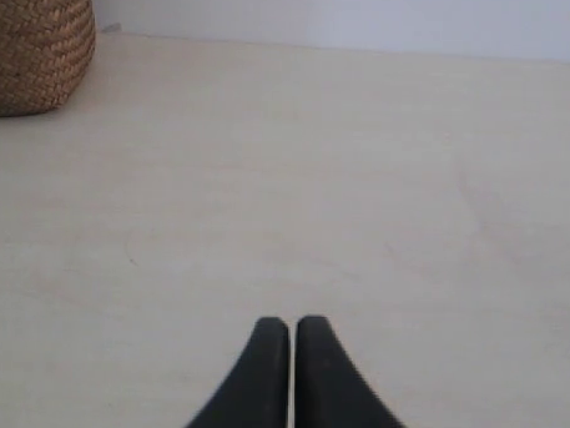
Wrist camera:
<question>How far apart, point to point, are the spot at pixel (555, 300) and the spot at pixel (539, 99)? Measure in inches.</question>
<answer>10.7</answer>
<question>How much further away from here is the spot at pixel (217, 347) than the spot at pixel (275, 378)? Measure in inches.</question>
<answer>9.5</answer>
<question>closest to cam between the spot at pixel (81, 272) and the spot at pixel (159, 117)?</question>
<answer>spot at pixel (81, 272)</answer>
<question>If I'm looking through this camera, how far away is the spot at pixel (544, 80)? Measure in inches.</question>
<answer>23.8</answer>
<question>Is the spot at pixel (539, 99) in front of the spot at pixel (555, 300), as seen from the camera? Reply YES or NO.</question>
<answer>NO</answer>
